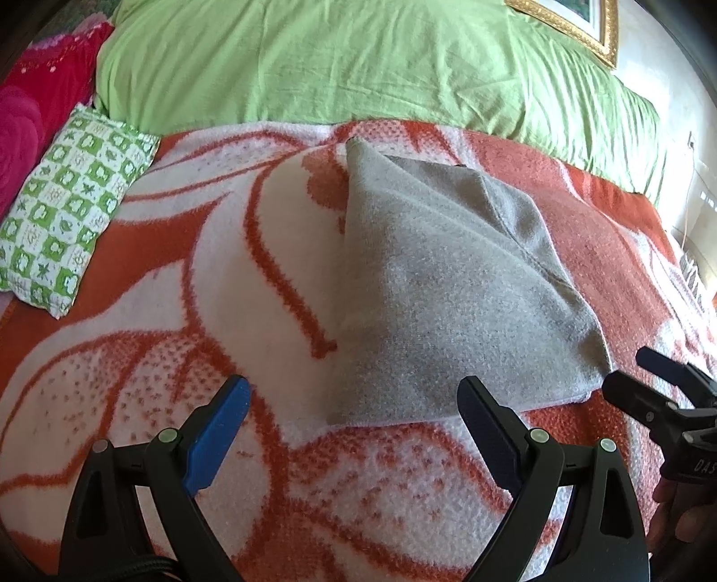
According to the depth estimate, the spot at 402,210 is 209 mm from the camera.
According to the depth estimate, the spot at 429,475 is 148 mm from the camera.
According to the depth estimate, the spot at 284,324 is 219 mm from the camera.
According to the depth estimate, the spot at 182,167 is 346 mm from the camera.
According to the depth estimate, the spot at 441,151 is 382 mm from the camera.
